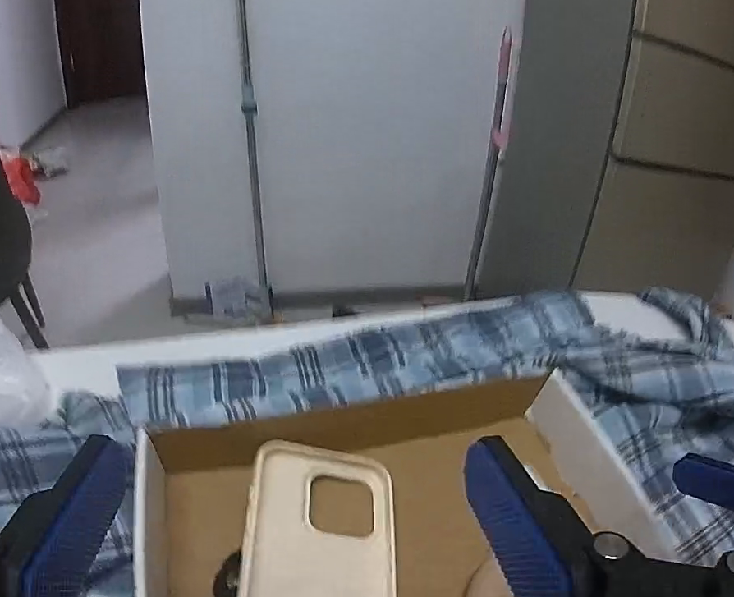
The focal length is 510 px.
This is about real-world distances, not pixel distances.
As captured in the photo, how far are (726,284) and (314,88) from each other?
138.4 centimetres

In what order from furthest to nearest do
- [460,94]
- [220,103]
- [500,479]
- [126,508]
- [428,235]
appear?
[428,235], [460,94], [220,103], [126,508], [500,479]

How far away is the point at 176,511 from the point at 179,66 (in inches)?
43.87

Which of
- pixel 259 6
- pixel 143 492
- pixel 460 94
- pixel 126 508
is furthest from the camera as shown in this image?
pixel 460 94

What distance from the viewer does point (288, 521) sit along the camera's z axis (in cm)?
22.4

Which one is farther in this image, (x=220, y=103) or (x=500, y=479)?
(x=220, y=103)

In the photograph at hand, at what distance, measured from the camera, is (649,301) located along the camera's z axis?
449 millimetres

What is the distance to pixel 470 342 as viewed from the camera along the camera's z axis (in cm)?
37.4

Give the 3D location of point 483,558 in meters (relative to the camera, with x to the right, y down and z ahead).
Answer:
(0.064, 0.133, 0.233)

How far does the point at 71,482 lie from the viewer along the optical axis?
84 millimetres

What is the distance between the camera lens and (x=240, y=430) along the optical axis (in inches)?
9.50

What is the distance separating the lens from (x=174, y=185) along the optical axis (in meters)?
1.231

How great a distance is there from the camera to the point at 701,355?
0.319 m

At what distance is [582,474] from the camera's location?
265 mm

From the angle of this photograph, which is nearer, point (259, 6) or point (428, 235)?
point (259, 6)

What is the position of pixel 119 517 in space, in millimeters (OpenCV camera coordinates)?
(-122, 112, 215)

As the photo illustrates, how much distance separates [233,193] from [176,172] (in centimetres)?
16.1

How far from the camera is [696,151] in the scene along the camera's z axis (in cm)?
87.9

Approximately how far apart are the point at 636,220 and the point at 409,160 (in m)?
0.620

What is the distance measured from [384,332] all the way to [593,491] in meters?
0.188

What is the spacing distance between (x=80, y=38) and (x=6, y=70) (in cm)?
92.5

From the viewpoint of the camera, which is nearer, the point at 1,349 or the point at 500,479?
the point at 500,479

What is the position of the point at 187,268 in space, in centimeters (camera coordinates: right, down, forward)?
(-51.5, -8.9, 139.0)
